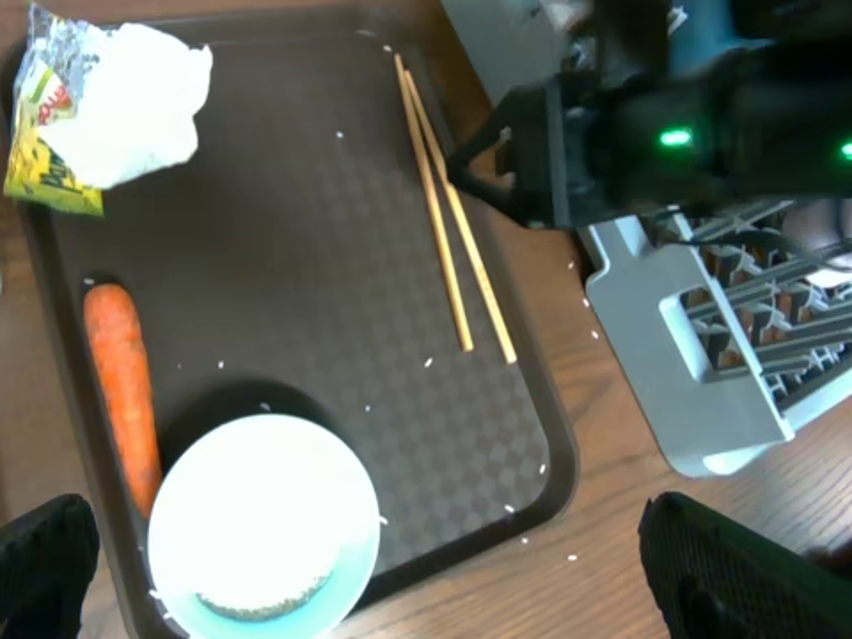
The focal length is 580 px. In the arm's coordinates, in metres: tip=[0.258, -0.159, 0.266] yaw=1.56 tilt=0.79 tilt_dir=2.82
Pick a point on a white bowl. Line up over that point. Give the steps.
White bowl: at (270, 480)
Going straight down, the gripper lands at: (236, 499)
Gap right in the image ≈ 0.019 m
Gap up in the image ≈ 0.011 m
Image right, in the arm's axes = (cos(yaw), sin(yaw)) = (cos(1.56), sin(1.56)) = (0.011, 1.000)
Image up, in the arm's axes = (-sin(yaw), cos(yaw)) = (-1.000, 0.011)
Move = gap right * image right + gap up * image up = 0.019 * (0.011, 1.000) + 0.011 * (-1.000, 0.011) = (-0.011, 0.019) m
Target = tip + move = (0.258, -0.159) + (-0.011, 0.019) = (0.247, -0.140) m
Distance to move = sqrt((-0.011)^2 + 0.019^2) = 0.022 m
Lined up already (within 0.02 m)? 0.022 >= 0.02, so no
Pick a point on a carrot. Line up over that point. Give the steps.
Carrot: at (109, 307)
Going straight down, the gripper lands at: (236, 499)
Gap right in the image ≈ -0.078 m
Gap up in the image ≈ 0.103 m
Image right, in the arm's axes = (cos(yaw), sin(yaw)) = (cos(1.56), sin(1.56)) = (0.011, 1.000)
Image up, in the arm's axes = (-sin(yaw), cos(yaw)) = (-1.000, 0.011)
Move = gap right * image right + gap up * image up = -0.078 * (0.011, 1.000) + 0.103 * (-1.000, 0.011) = (-0.104, -0.077) m
Target = tip + move = (0.258, -0.159) + (-0.104, -0.077) = (0.154, -0.236) m
Distance to move = sqrt((-0.104)^2 + (-0.077)^2) = 0.129 m
Lined up already (within 0.02 m)? 0.129 >= 0.02, so no
